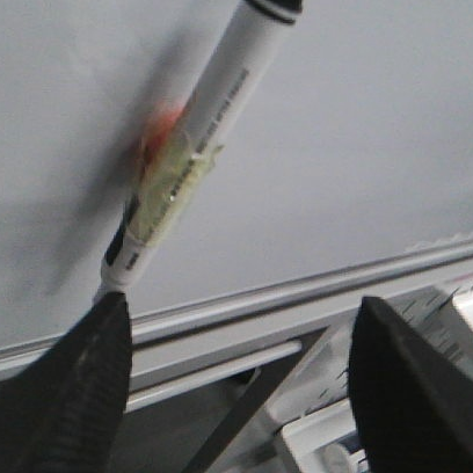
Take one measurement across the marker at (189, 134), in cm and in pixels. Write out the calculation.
True span: about 1.4 cm
Endpoints: (174, 126), (217, 150)
Apparent span = sqrt((217 - 174)^2 + (150 - 126)^2) = 49 px
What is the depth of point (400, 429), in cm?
8.8
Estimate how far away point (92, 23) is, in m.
0.142
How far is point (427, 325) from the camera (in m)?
0.658
